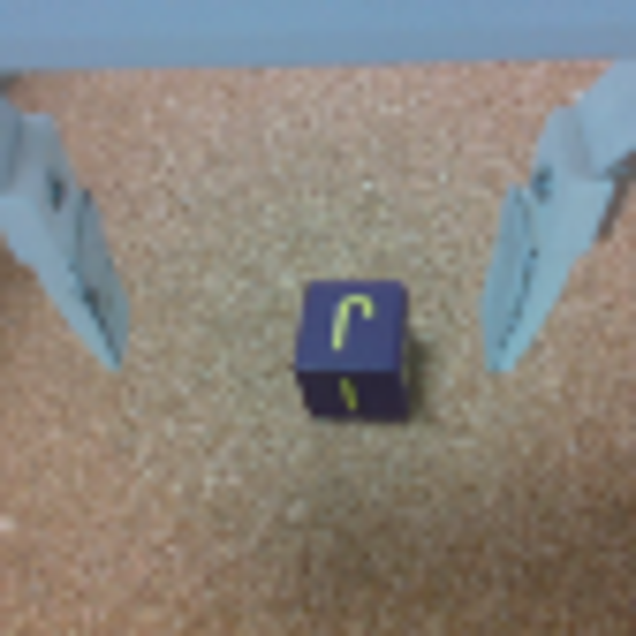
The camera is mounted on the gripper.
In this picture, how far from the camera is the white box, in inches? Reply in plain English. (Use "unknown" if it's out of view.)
unknown
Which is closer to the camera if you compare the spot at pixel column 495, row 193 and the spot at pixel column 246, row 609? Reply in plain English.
The closer one is the spot at pixel column 246, row 609.
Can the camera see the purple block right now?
yes
